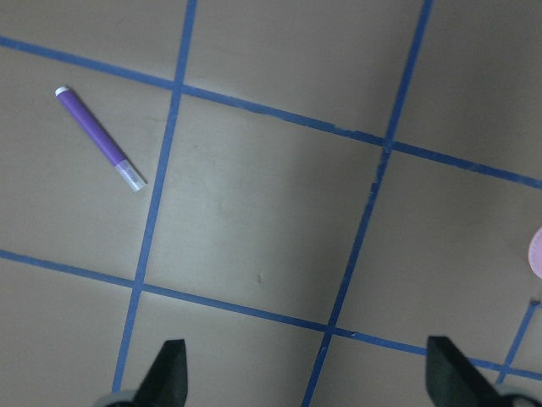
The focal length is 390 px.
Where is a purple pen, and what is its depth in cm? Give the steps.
Position in the image: (66, 95)
Endpoints: (59, 87), (141, 187)
Apparent size = √((141 − 59)² + (187 − 87)²) = 129 px
Physical size ≈ 13.5 cm
Distance from the camera = focal length × physical size / apparent size = 390 × 13.5 / 129 = 40.8 cm
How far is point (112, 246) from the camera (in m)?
0.46
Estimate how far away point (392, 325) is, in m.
0.50
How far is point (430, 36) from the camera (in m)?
0.42
